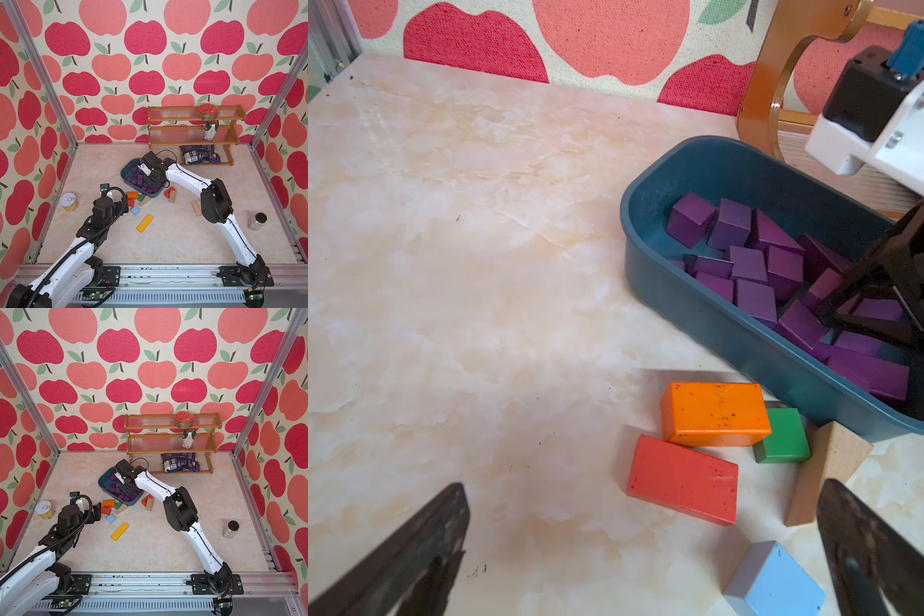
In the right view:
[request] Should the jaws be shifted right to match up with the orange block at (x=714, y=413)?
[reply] Yes
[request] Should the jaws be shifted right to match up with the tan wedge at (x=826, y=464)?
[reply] Yes
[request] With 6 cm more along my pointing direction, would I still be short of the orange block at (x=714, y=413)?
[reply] Yes
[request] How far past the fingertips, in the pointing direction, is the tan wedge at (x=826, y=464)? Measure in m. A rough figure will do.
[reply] 0.07 m
